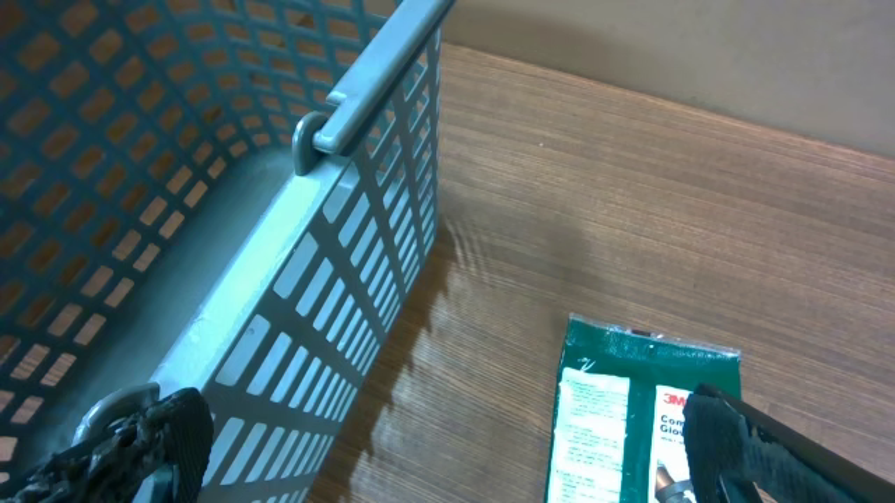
Find: distance between gripper tips and the dark green packet. [cm] Roughly is fine.
Answer: 32
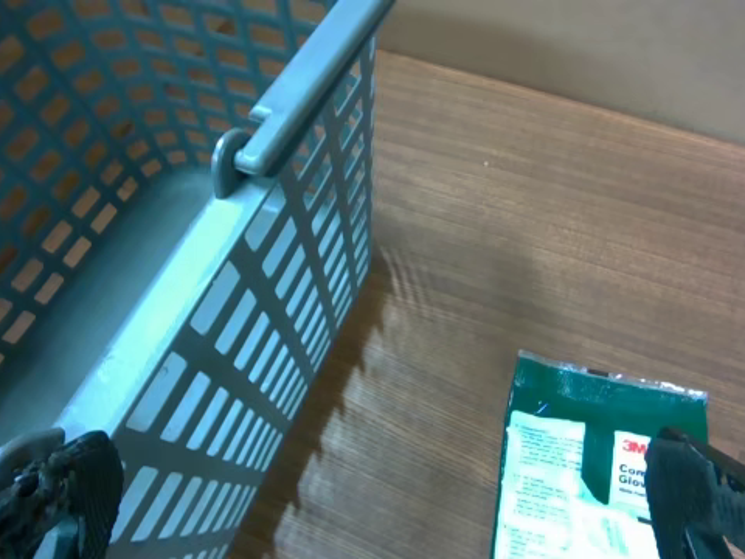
Find: distance between gripper tips and the basket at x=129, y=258. [cm] Roughly is fine.
Answer: 42
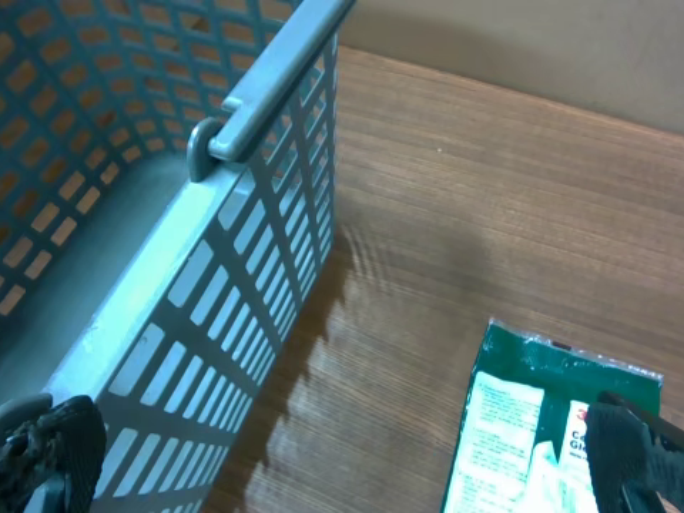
Find: distance between gripper tips and the basket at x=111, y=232. [cm] Roughly is fine.
Answer: 41
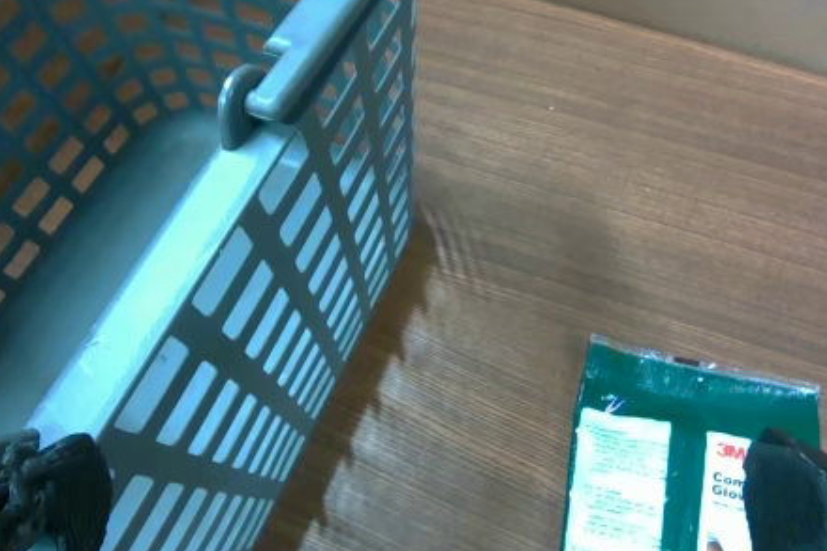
Find: distance between gripper tips and the dark green packet. [cm] Roughly is fine.
Answer: 31
